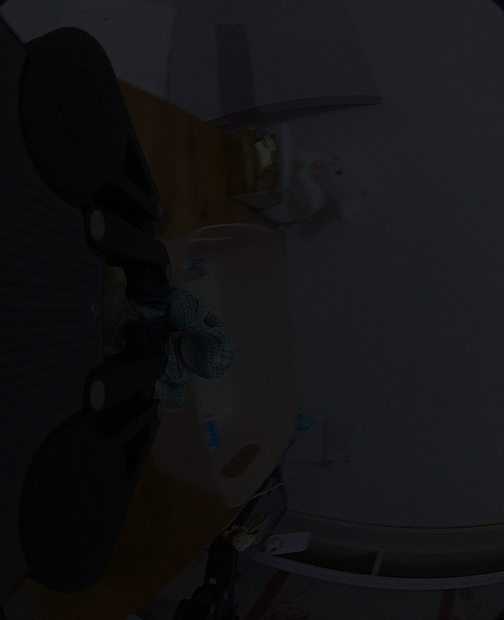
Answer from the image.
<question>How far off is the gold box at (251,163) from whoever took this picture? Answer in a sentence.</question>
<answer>The gold box at (251,163) sits about 44.9 centimetres away.</answer>
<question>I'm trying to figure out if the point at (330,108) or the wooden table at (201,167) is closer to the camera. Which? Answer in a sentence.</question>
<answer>The closer one is the wooden table at (201,167).</answer>
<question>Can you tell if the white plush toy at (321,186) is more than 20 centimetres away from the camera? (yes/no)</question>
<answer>yes</answer>
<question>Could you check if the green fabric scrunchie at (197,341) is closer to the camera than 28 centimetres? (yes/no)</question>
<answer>yes</answer>
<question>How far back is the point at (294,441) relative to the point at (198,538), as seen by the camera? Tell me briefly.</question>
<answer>Roughly 38.8 centimetres farther from the camera.</answer>
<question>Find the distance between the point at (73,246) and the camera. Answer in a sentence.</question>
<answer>That's 5.1 centimetres.</answer>
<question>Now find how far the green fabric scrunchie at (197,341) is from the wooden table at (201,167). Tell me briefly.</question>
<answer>36.4 centimetres or so.</answer>
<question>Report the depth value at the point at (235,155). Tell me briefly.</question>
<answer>45.4 centimetres.</answer>
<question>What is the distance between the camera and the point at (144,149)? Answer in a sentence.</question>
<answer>Its depth is about 30.3 centimetres.</answer>
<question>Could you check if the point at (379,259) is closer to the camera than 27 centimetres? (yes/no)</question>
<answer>no</answer>
